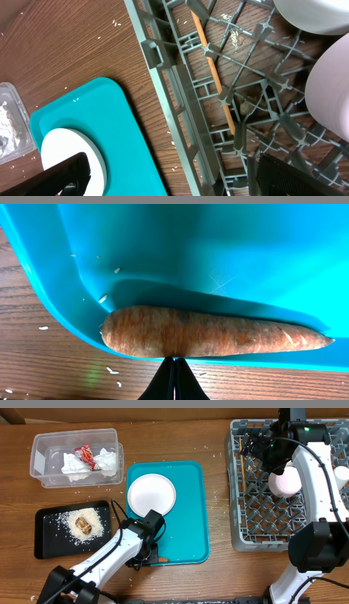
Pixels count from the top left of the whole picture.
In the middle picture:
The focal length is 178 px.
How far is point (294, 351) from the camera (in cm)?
10.5
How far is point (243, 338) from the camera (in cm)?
9.3
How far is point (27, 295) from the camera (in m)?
0.106
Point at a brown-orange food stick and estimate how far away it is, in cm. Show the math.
Location: (212, 332)
Edge pixels: (100, 331), (316, 331)
Apparent size = 316 - 100 = 216 px
True size: about 12.2 cm
Distance = focal length * true size / apparent size = 178 * 12.2 / 216 = 10.1 cm
